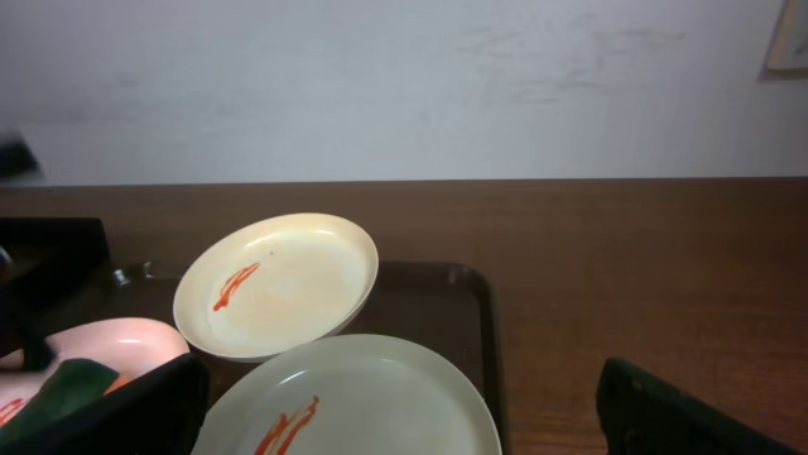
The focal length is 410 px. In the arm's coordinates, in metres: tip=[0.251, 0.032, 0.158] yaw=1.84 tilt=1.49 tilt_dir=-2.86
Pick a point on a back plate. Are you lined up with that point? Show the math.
Back plate: pixel (279, 285)
Spot straight below the gripper: below the picture
Error right in the picture ≈ -0.133 m
Error up in the picture ≈ 0.252 m
Picture right, in the arm's axes = (cos(yaw), sin(yaw)) = (cos(1.84), sin(1.84)) = (-0.266, 0.964)
Picture up, in the arm's axes = (-sin(yaw), cos(yaw)) = (-0.964, -0.266)
Move = error right × picture right + error up × picture up = -0.133 × (-0.266, 0.964) + 0.252 × (-0.964, -0.266) = (-0.208, -0.195) m
Target = tip + move = (0.251, 0.032) + (-0.208, -0.195) = (0.043, -0.163) m
Length of the move = √((-0.208)² + (-0.195)²) = 0.285 m
Lined up (within 0.02 m)? 0.285 ≥ 0.02, so no
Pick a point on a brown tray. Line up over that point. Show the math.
Brown tray: pixel (436, 312)
Spot straight below the gripper: below the picture
Error right in the picture ≈ 0.016 m
Error up in the picture ≈ 0.216 m
Picture right, in the arm's axes = (cos(yaw), sin(yaw)) = (cos(1.84), sin(1.84)) = (-0.266, 0.964)
Picture up, in the arm's axes = (-sin(yaw), cos(yaw)) = (-0.964, -0.266)
Move = error right × picture right + error up × picture up = 0.016 × (-0.266, 0.964) + 0.216 × (-0.964, -0.266) = (-0.212, -0.042) m
Target = tip + move = (0.251, 0.032) + (-0.212, -0.042) = (0.039, -0.010) m
Length of the move = √((-0.212)² + (-0.042)²) = 0.216 m
Lined up to begin with (within 0.02 m)? 0.216 ≥ 0.02, so no
